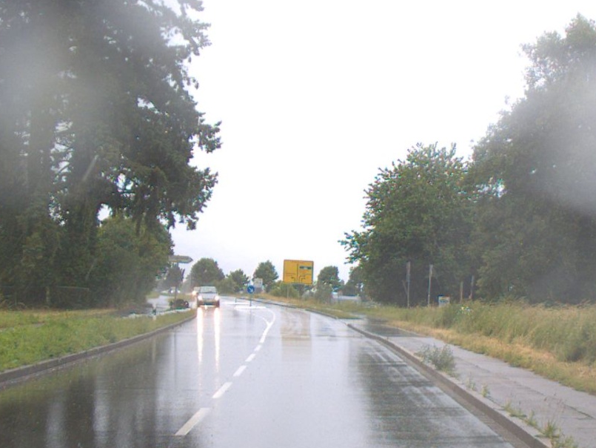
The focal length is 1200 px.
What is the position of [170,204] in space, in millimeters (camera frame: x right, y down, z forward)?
(-6023, -878, 57048)

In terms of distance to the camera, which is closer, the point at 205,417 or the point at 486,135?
the point at 205,417

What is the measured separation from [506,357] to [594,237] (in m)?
44.4

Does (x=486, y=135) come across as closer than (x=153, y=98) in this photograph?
No

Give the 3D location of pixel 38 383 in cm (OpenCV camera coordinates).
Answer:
(-484, 284, 2247)

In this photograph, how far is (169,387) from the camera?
6083 cm

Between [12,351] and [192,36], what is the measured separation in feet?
129

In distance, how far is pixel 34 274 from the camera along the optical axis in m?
58.1

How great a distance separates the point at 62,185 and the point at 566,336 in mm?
46429

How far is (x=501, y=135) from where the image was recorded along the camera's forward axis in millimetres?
72381

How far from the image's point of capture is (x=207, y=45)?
69878 millimetres

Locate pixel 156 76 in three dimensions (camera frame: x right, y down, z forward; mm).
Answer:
(-6724, -6686, 57819)

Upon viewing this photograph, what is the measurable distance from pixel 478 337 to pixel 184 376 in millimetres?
30425

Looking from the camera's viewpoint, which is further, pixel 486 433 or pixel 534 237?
pixel 534 237

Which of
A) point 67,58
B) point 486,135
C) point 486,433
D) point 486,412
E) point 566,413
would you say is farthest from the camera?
point 486,135

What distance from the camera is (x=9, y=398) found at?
20.9 metres

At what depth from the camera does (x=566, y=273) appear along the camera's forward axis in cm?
6853

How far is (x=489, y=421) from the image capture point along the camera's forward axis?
14593 mm

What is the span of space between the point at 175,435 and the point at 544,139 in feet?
196

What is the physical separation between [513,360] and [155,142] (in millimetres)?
34628

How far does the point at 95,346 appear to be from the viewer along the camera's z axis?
2896 cm

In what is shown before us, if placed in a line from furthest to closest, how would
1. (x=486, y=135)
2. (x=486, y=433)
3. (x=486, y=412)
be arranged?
(x=486, y=135)
(x=486, y=412)
(x=486, y=433)

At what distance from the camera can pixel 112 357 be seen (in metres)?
31.7
